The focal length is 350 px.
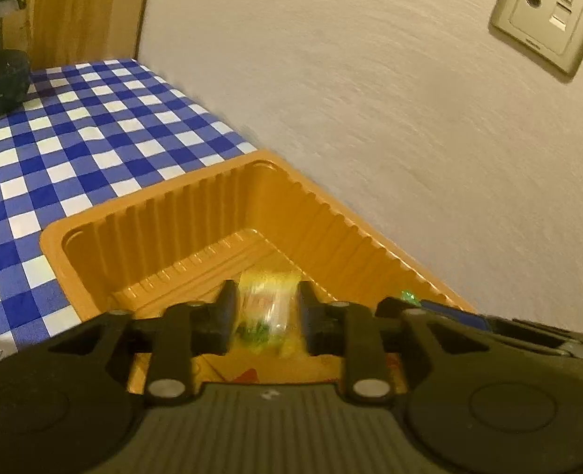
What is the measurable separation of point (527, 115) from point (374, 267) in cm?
18.7

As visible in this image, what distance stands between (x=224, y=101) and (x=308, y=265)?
0.901 feet

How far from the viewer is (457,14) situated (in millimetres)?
232

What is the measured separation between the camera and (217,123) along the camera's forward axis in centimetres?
44.7

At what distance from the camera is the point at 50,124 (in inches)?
13.50

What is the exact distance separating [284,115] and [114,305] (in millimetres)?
286

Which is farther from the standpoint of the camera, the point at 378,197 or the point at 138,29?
the point at 138,29

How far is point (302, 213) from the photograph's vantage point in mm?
303

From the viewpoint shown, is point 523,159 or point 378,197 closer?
point 523,159

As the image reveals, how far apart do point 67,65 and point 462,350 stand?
0.639 meters

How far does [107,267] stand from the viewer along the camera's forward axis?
0.222 m

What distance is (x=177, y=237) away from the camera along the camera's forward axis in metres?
0.266

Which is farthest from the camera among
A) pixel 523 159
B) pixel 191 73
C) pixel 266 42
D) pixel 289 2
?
pixel 191 73

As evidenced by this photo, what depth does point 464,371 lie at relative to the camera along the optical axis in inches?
2.54

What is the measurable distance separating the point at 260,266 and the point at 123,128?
0.251m

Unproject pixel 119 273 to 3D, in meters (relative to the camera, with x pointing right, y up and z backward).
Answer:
(-0.126, -0.029, -0.234)

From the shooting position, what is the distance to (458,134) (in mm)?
280

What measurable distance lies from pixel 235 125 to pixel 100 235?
294 millimetres

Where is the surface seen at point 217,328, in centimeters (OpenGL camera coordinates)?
(-2.1, -2.7, -9.9)

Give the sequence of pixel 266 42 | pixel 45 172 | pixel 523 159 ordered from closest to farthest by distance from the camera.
pixel 523 159, pixel 45 172, pixel 266 42

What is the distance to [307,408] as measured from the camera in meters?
0.059

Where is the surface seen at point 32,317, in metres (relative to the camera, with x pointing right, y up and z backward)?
(-0.185, -0.064, -0.197)

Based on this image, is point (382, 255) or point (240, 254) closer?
point (382, 255)
